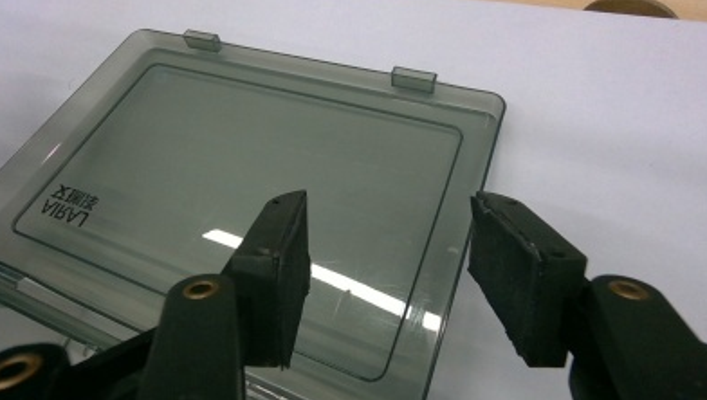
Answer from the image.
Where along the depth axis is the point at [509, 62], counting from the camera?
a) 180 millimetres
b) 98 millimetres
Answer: a) 180 millimetres
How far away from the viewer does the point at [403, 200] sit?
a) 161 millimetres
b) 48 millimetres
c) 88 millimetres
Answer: a) 161 millimetres
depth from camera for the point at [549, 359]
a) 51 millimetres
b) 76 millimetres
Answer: b) 76 millimetres
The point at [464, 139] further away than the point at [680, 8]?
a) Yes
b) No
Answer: b) No
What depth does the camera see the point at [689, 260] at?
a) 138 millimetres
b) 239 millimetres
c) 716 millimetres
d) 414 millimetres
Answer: a) 138 millimetres
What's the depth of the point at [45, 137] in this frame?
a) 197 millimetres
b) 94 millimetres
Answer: a) 197 millimetres
